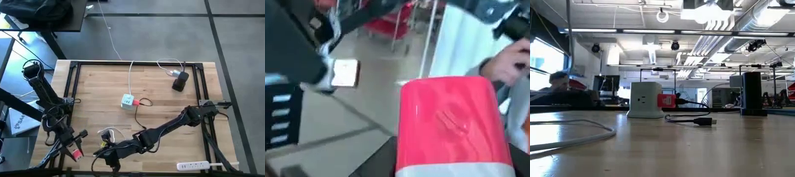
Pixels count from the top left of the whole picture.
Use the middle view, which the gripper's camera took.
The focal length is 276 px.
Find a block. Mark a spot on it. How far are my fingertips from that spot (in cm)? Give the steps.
Where the fingertips would meet: at (443, 149), depth ≈ 11.0 cm
Block: at (454, 133), depth ≈ 7.7 cm
Forward = object depth - fingertip depth = 7.7 - 11.0 = -3.3 cm
Right of the fingertips ≈ 0.0 cm
Down from the fingertips ≈ -1.0 cm
Distance = √(forward² + right² + down²) = √((-3.3)² + 0.0² + (-1.0)²) = 3.4 cm
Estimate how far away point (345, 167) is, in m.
1.631
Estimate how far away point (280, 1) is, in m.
0.153
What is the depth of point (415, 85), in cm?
9.0
